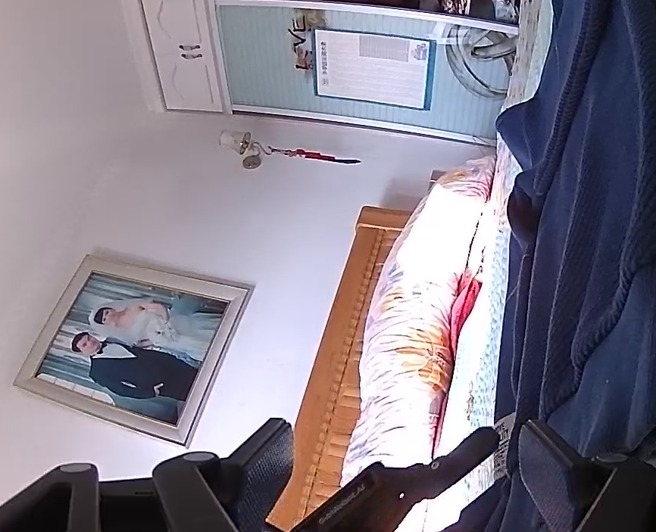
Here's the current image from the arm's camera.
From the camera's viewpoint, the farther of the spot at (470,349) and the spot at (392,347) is the spot at (392,347).
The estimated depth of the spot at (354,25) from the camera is 2.56 metres.
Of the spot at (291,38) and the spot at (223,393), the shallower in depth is the spot at (223,393).
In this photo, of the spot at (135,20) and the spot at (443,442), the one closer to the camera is the spot at (443,442).
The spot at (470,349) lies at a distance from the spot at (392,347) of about 0.29 metres.
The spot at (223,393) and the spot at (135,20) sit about 2.09 metres from each other.
